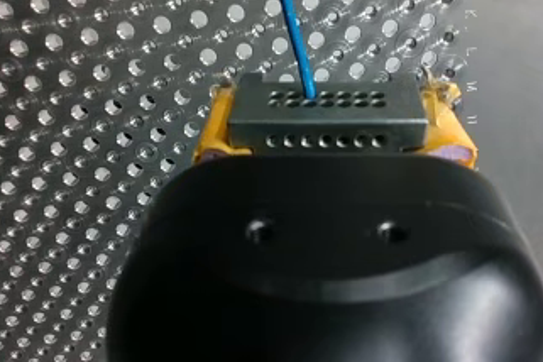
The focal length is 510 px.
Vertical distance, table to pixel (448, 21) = 0.000m
